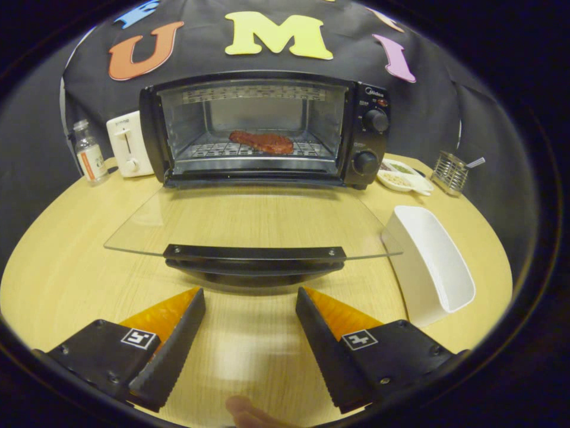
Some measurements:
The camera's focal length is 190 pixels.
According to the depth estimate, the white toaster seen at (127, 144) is 9.5in from the camera.
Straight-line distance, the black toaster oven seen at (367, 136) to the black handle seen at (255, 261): 9.2in.
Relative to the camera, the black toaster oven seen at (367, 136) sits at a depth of 8.9in.
